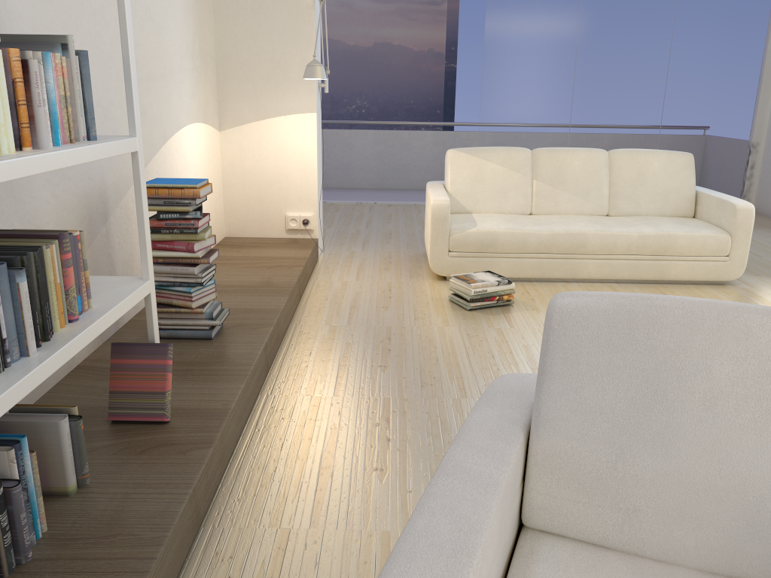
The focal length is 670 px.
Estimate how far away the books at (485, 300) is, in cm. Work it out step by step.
Endpoints: (449, 299), (513, 299)
Real size: about 39.3 cm
Size in the image = 513 - 449 = 64 px
Distance = focal length * real size / size in the image = 670 * 39.3 / 64 = 411.4 cm
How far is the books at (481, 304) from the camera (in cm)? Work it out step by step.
Endpoints: (448, 299), (512, 304)
Real size: about 39.5 cm
Size in the image = sqrt((512 - 448)^2 + (304 - 299)^2) = 64 px
Distance = focal length * real size / size in the image = 670 * 39.5 / 64 = 413.5 cm
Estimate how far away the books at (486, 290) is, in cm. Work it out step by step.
Endpoints: (449, 286), (514, 290)
Real size: about 39.7 cm
Size in the image = sqrt((514 - 449)^2 + (290 - 286)^2) = 65 px
Distance = focal length * real size / size in the image = 670 * 39.7 / 65 = 409.2 cm
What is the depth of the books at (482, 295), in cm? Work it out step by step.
Endpoints: (449, 289), (514, 292)
Real size: about 40.3 cm
Size in the image = sqrt((514 - 449)^2 + (292 - 289)^2) = 65 px
Distance = focal length * real size / size in the image = 670 * 40.3 / 65 = 415.4 cm
